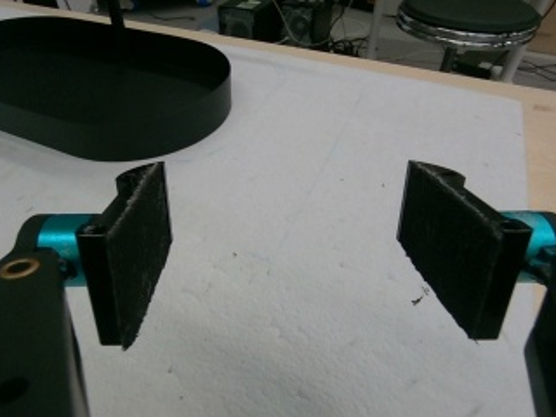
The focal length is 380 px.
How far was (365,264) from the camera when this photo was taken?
0.195 meters

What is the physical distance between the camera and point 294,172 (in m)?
0.249

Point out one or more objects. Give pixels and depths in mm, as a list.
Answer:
- tray (103, 131): 235 mm

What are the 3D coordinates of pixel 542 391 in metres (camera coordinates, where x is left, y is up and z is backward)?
(-0.048, -0.033, -0.071)

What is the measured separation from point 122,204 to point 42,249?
0.73 inches

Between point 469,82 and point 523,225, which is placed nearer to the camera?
point 523,225

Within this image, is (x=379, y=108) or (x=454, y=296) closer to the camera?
(x=454, y=296)

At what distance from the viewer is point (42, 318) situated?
0.055 meters

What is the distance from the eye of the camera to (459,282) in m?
0.086

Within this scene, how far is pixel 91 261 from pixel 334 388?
0.116m

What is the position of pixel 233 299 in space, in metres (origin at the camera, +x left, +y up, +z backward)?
(0.021, -0.043, -0.177)

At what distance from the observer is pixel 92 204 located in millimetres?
221

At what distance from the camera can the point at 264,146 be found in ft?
0.887

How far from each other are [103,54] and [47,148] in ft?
0.541

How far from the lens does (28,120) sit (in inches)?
9.83

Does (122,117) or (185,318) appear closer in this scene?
(185,318)

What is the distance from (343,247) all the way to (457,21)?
33.56 inches

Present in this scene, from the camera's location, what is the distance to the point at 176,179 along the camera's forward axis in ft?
0.789
